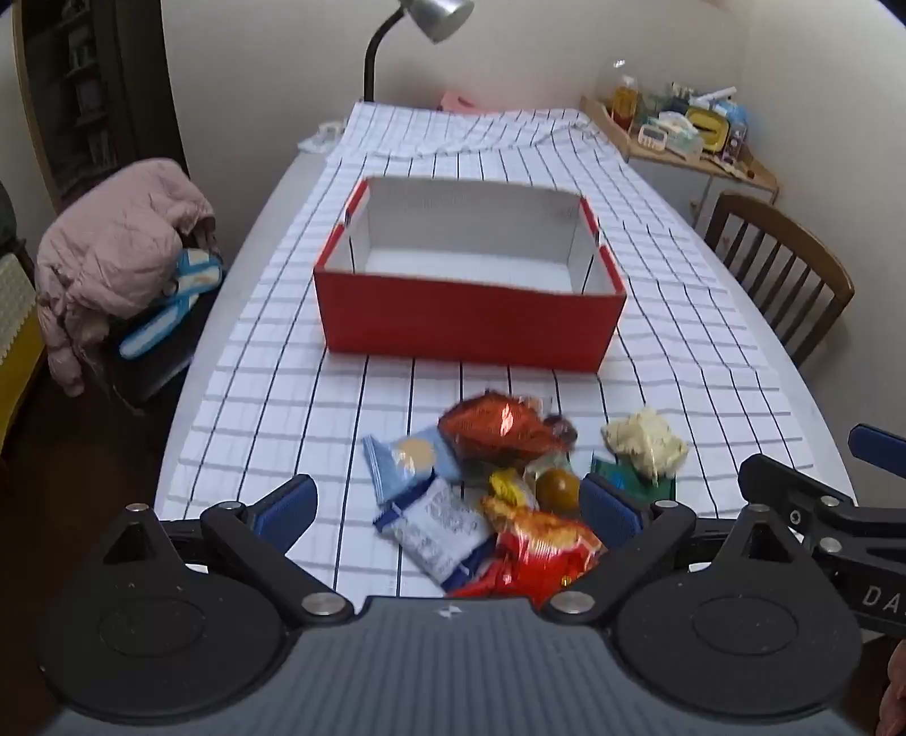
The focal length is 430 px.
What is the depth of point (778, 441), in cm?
37.9
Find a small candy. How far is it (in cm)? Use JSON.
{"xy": [445, 535], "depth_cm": 30.0}
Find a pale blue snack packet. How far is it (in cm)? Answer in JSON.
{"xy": [397, 466], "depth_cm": 33.6}
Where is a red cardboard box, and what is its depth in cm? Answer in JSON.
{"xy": [482, 297], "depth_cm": 35.9}
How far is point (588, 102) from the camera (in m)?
1.02
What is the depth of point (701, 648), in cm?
4.3
